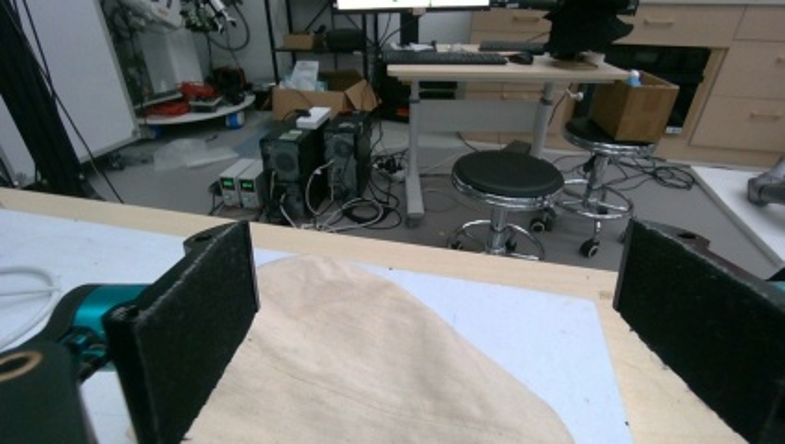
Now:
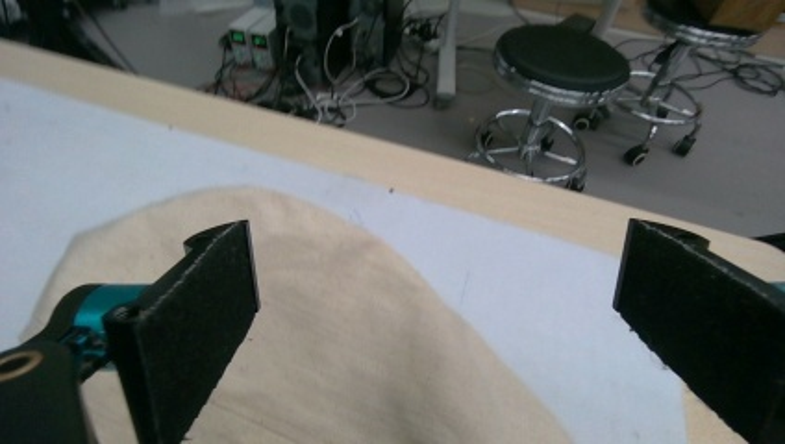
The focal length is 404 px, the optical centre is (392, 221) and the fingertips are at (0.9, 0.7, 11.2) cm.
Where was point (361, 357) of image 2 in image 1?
[392, 353]
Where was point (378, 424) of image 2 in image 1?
[409, 390]
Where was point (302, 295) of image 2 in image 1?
[350, 317]
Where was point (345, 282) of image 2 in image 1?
[375, 308]
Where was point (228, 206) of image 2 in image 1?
[299, 266]
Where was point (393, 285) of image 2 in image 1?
[406, 308]
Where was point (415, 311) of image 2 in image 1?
[422, 321]
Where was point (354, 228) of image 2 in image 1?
[376, 276]
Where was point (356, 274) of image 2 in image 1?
[381, 304]
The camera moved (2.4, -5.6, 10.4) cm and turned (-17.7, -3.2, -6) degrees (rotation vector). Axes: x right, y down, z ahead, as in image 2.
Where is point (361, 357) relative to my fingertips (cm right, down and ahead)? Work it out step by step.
Match in image 1: (392, 353)
Lens distortion: small
With the camera's turn undone = (392, 353) rotated by (17.7, 3.2, 6) degrees = (407, 224)
Disparity in y = 224 - 357 = -133 px
Pixels from centre = 224 - 221 = 3 px
Depth = (focal length * move down - pixels from centre * move ahead) / disparity = (404 * (-5.6) - 3 * 10.4) / (-133) = (-2262.4 - 31.2) / (-133) = -2293.6 / (-133) = 17.2 cm
Right of the camera = (x - centre x) * depth / focal length = (361 - 392) * 17.2 / 404 = -1.3 cm
Down from the camera = (y - centre y) * depth / focal length = (357 - 221) * 17.2 / 404 = 5.8 cm
From the fingertips = (right, down, depth) - fingertips = (-1.3, 5.8, 17.2) - (0.9, 0.7, 11.2) = (-2.2, 5.1, 6.0) cm
Between the fingers? no
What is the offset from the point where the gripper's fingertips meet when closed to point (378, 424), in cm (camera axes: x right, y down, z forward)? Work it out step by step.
Match in image 1: (409, 390)
Lens distortion: small
With the camera's turn undone = (409, 390) rotated by (17.7, 3.2, 6) degrees = (419, 259)
Disparity in y = 259 - 424 = -165 px
Pixels from centre = 259 - 221 = 38 px
Depth = (focal length * move down - pixels from centre * move ahead) / disparity = (404 * (-5.6) - 38 * 10.4) / (-165) = (-2262.4 - 395.2) / (-165) = -2657.6 / (-165) = 16.1 cm
Right of the camera = (x - centre x) * depth / focal length = (378 - 392) * 16.1 / 404 = -0.6 cm
Down from the camera = (y - centre y) * depth / focal length = (424 - 221) * 16.1 / 404 = 8.1 cm
From the fingertips = (right, down, depth) - fingertips = (-0.6, 8.1, 16.1) - (0.9, 0.7, 11.2) = (-1.5, 7.4, 4.9) cm
Between the fingers? no
